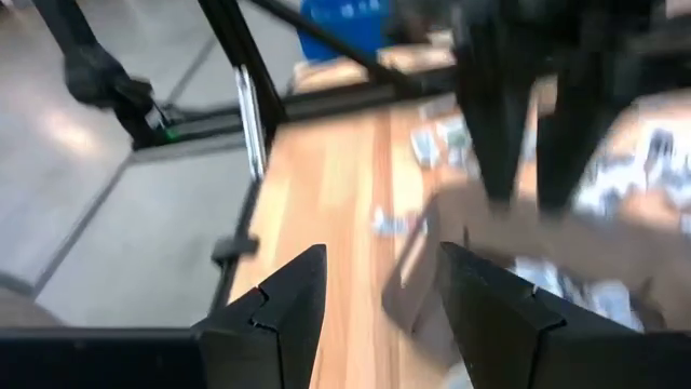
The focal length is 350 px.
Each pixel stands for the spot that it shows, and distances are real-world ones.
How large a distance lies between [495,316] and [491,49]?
0.13m

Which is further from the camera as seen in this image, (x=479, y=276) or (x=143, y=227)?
(x=143, y=227)

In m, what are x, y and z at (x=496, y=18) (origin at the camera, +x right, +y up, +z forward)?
(0.066, 0.078, 0.154)

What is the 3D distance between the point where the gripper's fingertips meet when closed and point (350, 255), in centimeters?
27.2

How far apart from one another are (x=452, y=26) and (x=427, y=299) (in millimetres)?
238

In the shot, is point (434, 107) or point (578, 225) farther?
point (434, 107)

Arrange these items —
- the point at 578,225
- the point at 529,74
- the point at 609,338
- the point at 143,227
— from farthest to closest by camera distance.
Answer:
the point at 143,227, the point at 578,225, the point at 529,74, the point at 609,338

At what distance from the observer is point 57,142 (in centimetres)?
265.7

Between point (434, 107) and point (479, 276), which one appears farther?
point (434, 107)

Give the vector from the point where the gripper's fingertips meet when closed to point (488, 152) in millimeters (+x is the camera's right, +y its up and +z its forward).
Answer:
(64, 41, 73)

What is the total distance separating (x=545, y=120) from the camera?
0.21 metres

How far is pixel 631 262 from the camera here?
0.30 metres

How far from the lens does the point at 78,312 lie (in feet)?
4.97

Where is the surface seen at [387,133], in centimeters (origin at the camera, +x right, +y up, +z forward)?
(5.8, 8.8, 49.3)

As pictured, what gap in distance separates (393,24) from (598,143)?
0.400 feet

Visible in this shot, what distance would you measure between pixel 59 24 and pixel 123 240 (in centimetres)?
152.7

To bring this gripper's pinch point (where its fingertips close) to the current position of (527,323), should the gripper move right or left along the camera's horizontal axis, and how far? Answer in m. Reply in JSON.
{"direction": "right", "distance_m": 0.022}

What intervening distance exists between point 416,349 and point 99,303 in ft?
5.59

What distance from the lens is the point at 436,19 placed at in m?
0.16

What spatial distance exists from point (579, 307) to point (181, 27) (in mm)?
4197

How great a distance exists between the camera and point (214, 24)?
0.45 meters

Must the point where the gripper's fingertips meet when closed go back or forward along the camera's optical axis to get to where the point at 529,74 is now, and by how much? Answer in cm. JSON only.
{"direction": "forward", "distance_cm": 4.9}

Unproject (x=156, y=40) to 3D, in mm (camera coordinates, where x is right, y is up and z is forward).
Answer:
(-1872, 1531, 3421)

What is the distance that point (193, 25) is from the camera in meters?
3.44

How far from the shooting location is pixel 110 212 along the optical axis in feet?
6.31

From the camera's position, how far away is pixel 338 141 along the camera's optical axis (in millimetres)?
510

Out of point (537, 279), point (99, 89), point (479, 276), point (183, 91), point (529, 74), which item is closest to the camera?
point (479, 276)
